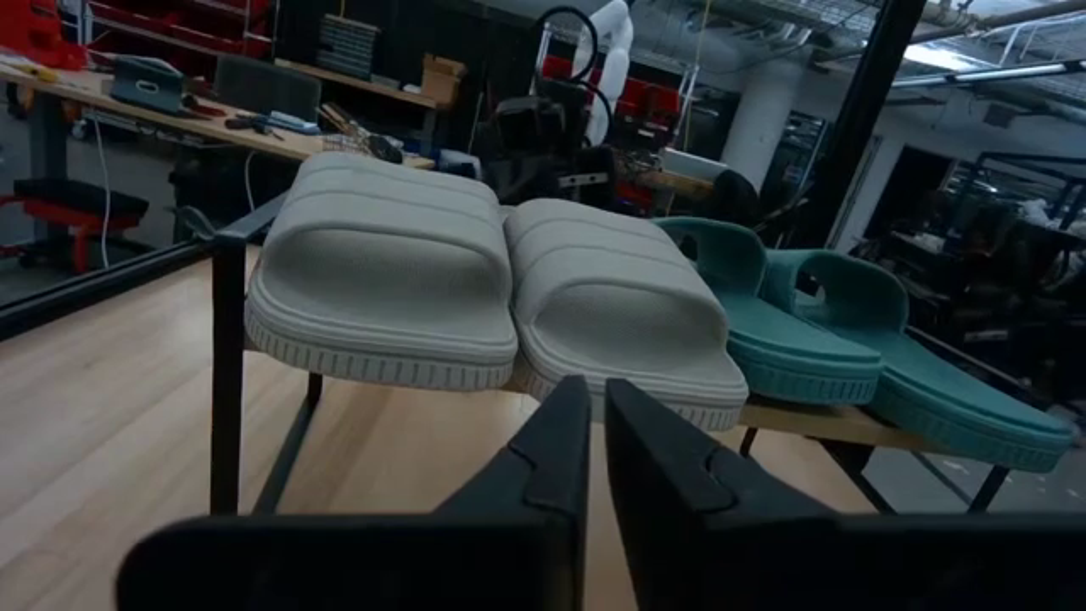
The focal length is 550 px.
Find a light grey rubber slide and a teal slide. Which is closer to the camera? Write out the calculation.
Light grey rubber slide: pixel (382, 282), depth ~ 20.9 cm
Teal slide: pixel (934, 399), depth ~ 27.9 cm
Depths: 20.9 < 27.9
Closer to the camera: light grey rubber slide
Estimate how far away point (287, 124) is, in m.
2.384
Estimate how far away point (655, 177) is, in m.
2.543
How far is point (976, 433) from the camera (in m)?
0.272
